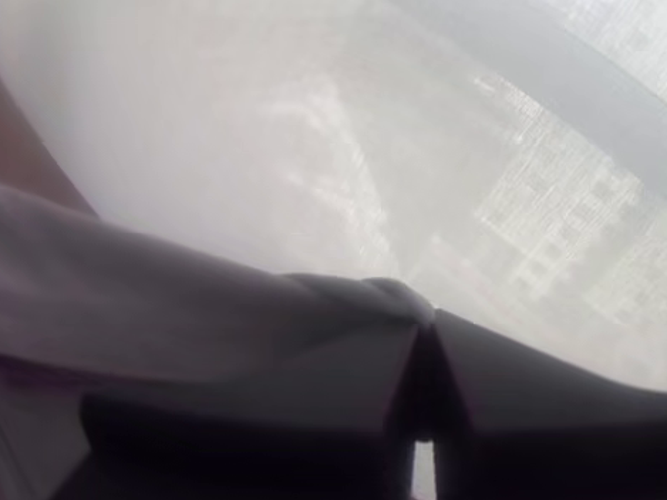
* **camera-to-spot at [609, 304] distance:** 13.1 inches
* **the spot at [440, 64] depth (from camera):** 13.9 inches
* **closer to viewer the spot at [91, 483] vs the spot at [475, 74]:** The spot at [91, 483]
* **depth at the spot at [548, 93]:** 13.0 inches
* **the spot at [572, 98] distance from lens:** 12.7 inches
